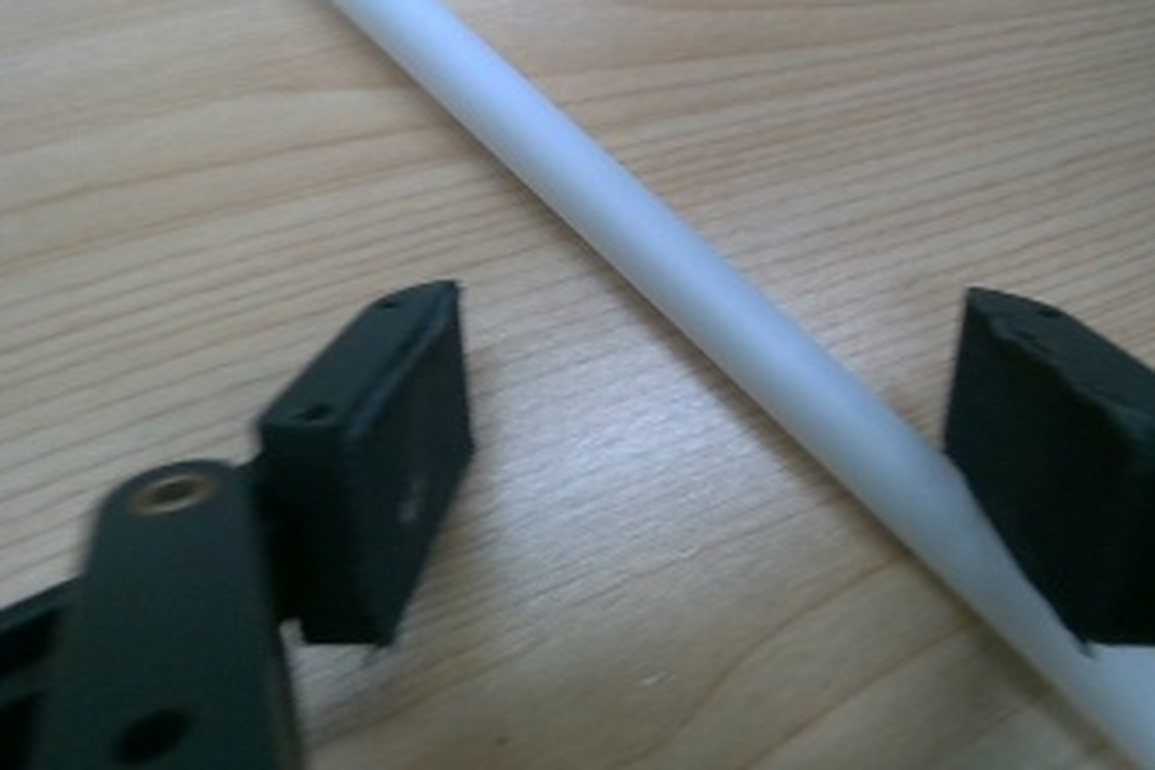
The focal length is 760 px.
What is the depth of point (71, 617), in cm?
5.4
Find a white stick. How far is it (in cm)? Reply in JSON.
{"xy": [1128, 687], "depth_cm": 7.9}
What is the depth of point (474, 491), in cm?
10.2
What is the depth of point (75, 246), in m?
0.111
